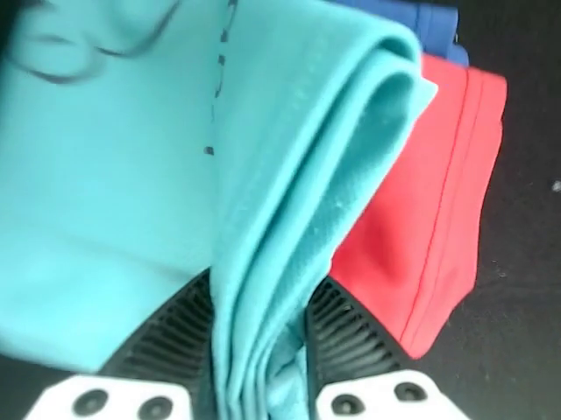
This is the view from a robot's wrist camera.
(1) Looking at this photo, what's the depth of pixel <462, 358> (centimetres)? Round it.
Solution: Looks like 27 cm.
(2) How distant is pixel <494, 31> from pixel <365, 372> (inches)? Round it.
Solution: Estimated: 10 in.
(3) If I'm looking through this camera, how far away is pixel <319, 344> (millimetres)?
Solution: The camera is 91 mm from pixel <319, 344>.
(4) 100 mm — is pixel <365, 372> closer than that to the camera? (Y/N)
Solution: Y.
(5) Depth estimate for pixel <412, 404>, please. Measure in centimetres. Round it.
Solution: Roughly 7 cm.
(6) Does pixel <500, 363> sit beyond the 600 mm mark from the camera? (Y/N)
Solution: N.
